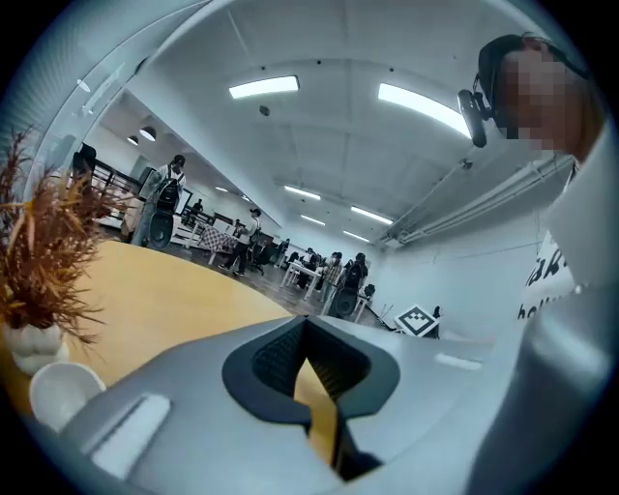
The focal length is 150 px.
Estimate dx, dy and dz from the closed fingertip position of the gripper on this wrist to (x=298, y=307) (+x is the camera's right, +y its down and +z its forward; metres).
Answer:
(-0.148, 1.262, 2.778)

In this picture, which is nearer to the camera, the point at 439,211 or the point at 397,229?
the point at 439,211

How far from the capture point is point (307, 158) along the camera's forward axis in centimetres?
384.3

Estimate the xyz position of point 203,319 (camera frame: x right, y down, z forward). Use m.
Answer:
(-0.296, 0.219, 0.349)

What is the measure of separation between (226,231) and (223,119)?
2.707 metres

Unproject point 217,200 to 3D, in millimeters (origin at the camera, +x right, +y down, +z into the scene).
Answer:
(-3561, -1793, 5277)

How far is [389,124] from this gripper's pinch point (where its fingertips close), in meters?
3.182

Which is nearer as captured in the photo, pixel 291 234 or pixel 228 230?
pixel 228 230

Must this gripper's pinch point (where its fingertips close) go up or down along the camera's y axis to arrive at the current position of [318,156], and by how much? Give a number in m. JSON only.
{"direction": "up", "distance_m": 2.448}

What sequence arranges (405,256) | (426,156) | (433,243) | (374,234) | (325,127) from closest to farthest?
(426,156), (325,127), (433,243), (405,256), (374,234)

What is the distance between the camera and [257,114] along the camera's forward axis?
2.698 meters

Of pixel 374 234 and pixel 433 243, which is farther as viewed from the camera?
pixel 374 234

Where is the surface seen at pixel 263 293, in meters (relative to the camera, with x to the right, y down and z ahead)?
(-0.854, 1.003, 2.859)

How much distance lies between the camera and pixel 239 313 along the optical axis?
19.01 inches

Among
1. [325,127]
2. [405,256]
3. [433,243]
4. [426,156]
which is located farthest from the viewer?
[405,256]

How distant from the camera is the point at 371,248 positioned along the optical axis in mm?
5567

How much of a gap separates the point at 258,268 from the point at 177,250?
95.35 inches

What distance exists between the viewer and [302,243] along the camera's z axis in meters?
5.732

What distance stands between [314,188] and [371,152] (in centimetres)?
281.2

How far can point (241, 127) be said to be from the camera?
300.0cm

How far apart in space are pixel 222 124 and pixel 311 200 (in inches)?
149.82

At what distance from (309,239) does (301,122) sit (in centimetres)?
395.5

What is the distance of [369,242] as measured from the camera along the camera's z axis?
5.537m

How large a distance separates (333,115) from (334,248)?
4.426 m

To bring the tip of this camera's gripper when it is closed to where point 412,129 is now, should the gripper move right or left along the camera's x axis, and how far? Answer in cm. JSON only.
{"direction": "right", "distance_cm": 182.1}

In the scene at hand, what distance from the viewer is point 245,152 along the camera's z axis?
361.4 cm

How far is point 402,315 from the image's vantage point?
23.3 cm
